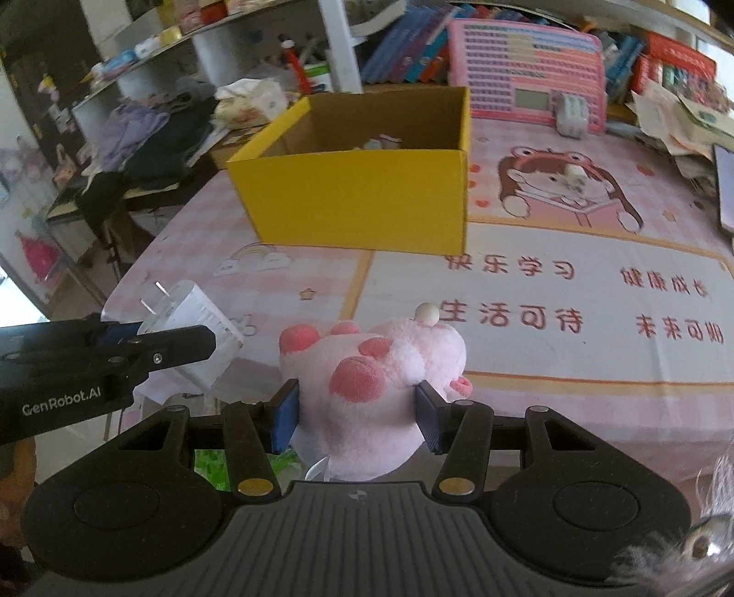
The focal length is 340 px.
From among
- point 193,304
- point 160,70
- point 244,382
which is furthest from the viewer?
point 160,70

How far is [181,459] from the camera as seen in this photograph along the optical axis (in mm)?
64

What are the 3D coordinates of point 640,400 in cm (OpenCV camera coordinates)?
(23.4, 7.7, 20.2)

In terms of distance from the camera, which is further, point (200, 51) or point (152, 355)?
point (200, 51)

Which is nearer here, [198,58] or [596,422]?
[596,422]

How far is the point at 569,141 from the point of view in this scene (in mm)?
471

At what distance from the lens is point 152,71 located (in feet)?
2.804

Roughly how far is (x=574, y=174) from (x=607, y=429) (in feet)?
1.078

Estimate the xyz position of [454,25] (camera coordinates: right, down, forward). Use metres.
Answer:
(0.193, -0.545, 0.480)

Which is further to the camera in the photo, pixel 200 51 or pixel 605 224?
pixel 200 51

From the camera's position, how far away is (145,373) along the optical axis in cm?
12.7

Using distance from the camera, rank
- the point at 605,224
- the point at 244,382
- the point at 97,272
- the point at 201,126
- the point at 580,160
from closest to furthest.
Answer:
the point at 244,382 → the point at 605,224 → the point at 580,160 → the point at 201,126 → the point at 97,272

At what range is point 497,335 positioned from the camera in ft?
0.890

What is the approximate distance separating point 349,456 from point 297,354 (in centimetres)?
4.9

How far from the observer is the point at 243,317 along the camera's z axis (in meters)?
0.338

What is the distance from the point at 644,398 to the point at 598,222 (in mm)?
230

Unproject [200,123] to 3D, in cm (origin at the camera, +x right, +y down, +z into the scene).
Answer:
(-33.6, -39.6, 61.4)

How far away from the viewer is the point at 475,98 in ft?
1.780

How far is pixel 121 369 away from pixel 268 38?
3.594 feet

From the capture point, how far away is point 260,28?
2.508 ft

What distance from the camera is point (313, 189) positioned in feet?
1.046

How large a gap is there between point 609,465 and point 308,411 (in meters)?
0.100

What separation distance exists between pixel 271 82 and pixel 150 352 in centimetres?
63.1
